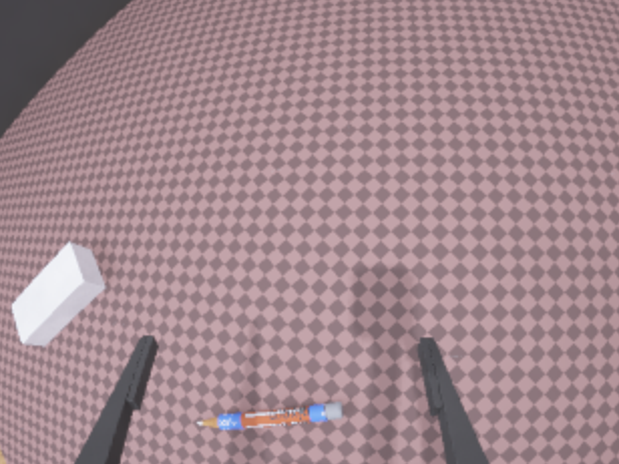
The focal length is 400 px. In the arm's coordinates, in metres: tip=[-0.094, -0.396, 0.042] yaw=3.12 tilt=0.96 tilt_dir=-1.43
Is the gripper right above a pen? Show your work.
Pen: at (276, 416)
Spot straight below the gripper: (347, 348)
Error right in the image ≈ -0.042 m
Error up in the image ≈ -0.043 m
Image right, in the arm's axes = (cos(yaw), sin(yaw)) = (cos(3.12), sin(3.12)) = (-1.000, 0.022)
Image up, in the arm's axes = (-sin(yaw), cos(yaw)) = (-0.022, -1.000)
Move = error right * image right + error up * image up = -0.042 * (-1.000, 0.022) + (-0.043) * (-0.022, -1.000) = (0.043, 0.042) m
Goal = tip + move = (-0.094, -0.396) + (0.043, 0.042) = (-0.051, -0.354) m
Distance to move = sqrt(0.043^2 + 0.042^2) = 0.060 m
Lined up (within 0.02 m)? 0.060 >= 0.02, so no
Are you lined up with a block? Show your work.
Block: at (57, 294)
Spot straight below the gripper: (347, 348)
Error right in the image ≈ -0.227 m
Error up in the image ≈ 0.033 m
Image right, in the arm's axes = (cos(yaw), sin(yaw)) = (cos(3.12), sin(3.12)) = (-1.000, 0.022)
Image up, in the arm's axes = (-sin(yaw), cos(yaw)) = (-0.022, -1.000)
Move = error right * image right + error up * image up = -0.227 * (-1.000, 0.022) + 0.033 * (-0.022, -1.000) = (0.226, -0.038) m
Goal = tip + move = (-0.094, -0.396) + (0.226, -0.038) = (0.132, -0.434) m
Distance to move = sqrt(0.226^2 + (-0.038)^2) = 0.229 m
Lined up (within 0.02 m)? 0.229 >= 0.02, so no
